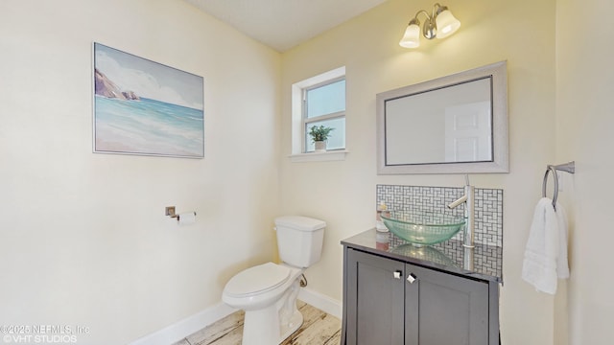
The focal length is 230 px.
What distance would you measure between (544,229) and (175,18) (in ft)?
7.85

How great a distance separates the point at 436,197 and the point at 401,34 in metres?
1.14

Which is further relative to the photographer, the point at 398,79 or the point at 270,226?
the point at 270,226

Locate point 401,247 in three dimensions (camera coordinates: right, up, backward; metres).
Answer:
(0.51, -0.41, -1.24)

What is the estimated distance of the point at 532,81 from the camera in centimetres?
116

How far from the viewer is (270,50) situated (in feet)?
7.52

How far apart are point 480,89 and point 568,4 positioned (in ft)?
1.40

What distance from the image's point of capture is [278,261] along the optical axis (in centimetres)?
235

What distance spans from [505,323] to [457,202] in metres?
0.72

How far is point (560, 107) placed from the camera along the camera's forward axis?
1.03m

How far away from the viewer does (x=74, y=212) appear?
1265 millimetres

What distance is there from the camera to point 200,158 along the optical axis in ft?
5.82

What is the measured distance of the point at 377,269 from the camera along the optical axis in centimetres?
121

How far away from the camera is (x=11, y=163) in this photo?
1.10 meters

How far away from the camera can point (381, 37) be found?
1703 millimetres

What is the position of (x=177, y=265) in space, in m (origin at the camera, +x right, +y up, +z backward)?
(-0.94, -0.68, -1.67)

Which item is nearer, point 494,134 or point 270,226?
point 494,134

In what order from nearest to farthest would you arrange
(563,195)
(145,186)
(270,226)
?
1. (563,195)
2. (145,186)
3. (270,226)

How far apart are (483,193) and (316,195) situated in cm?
120

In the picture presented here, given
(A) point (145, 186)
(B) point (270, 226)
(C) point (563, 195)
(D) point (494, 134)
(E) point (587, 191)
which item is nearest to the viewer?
(E) point (587, 191)

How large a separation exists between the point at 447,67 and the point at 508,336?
1.54 meters

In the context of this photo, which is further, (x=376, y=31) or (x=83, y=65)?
(x=376, y=31)

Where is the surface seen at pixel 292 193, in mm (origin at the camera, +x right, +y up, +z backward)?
(-148, -205, -2285)
